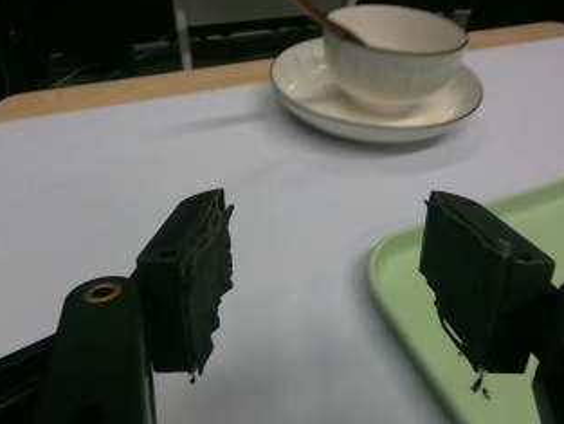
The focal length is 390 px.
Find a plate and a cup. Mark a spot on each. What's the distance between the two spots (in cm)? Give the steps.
Plate: pixel (312, 96), depth ≈ 35.8 cm
Cup: pixel (390, 71), depth ≈ 28.3 cm
Offset across the image ≈ 5.2 cm
Depth offset = 35.8 - 28.3 = 7.5 cm
Straight-line distance = sqrt(offset across the image^2 + depth offset^2) = sqrt(5.2^2 + 7.5^2) = 9.1 cm
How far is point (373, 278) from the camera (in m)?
0.201
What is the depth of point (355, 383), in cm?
17.6
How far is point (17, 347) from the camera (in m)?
0.184
